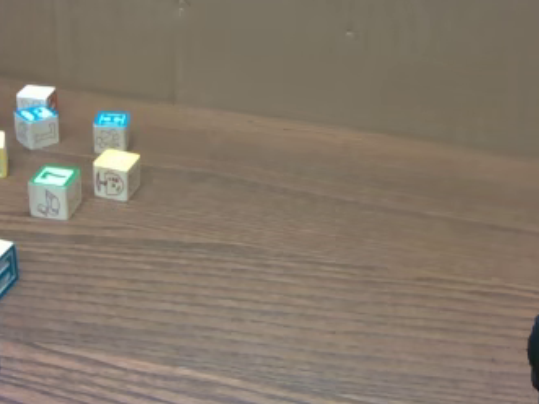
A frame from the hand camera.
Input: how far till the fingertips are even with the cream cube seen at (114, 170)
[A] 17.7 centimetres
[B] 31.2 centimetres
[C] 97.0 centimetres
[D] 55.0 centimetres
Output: B
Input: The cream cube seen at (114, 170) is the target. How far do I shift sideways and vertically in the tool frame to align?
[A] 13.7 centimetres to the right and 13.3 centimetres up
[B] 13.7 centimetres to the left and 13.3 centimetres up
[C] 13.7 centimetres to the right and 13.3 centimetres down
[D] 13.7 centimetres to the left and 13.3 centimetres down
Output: D
